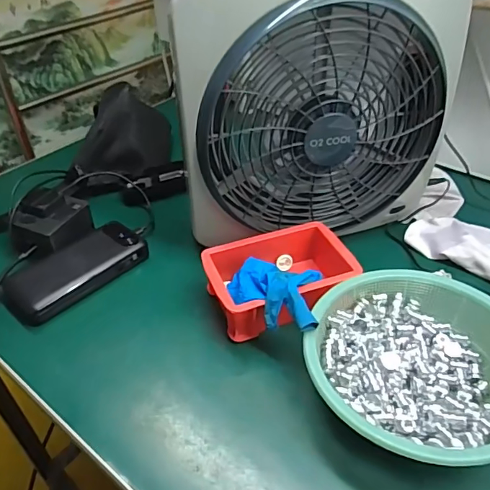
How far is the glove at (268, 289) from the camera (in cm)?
44.1
